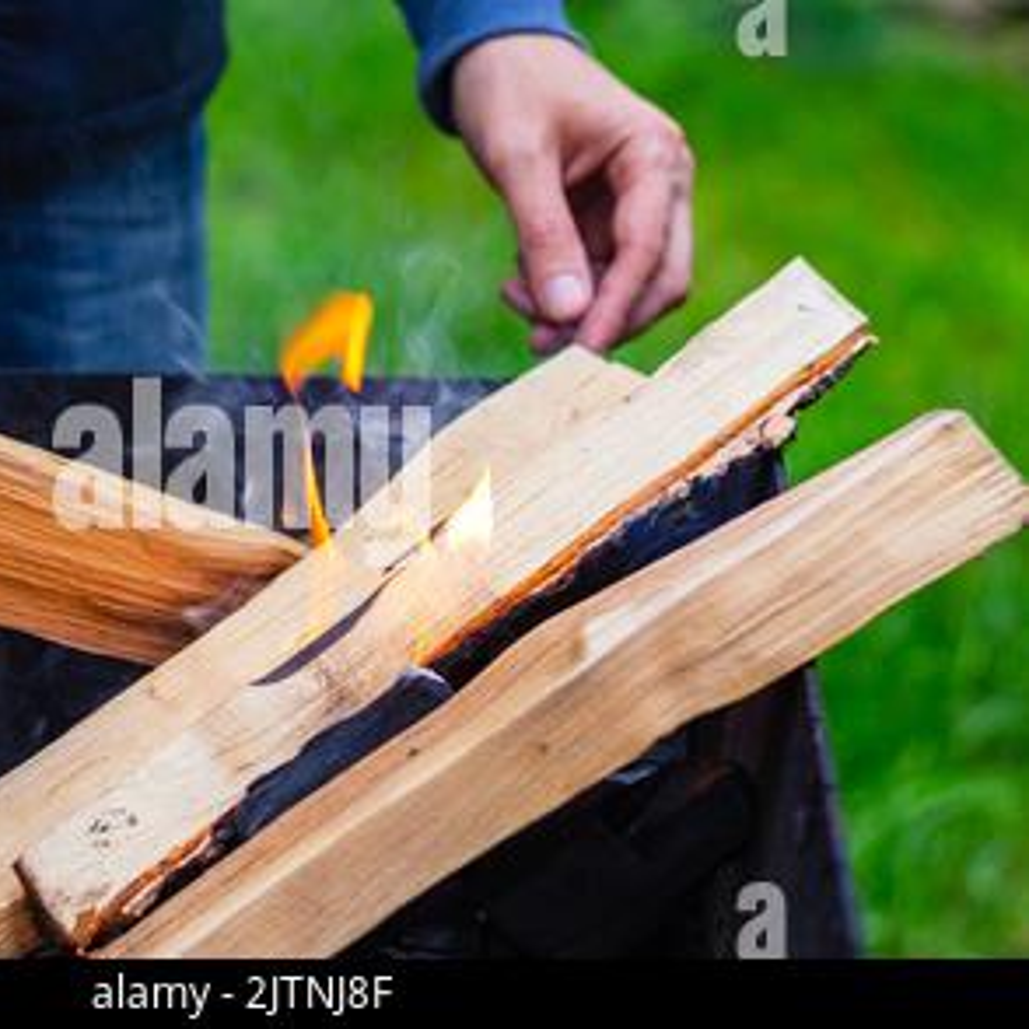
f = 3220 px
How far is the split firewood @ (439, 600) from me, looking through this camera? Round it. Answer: The split firewood @ (439, 600) sits about 93 cm away.
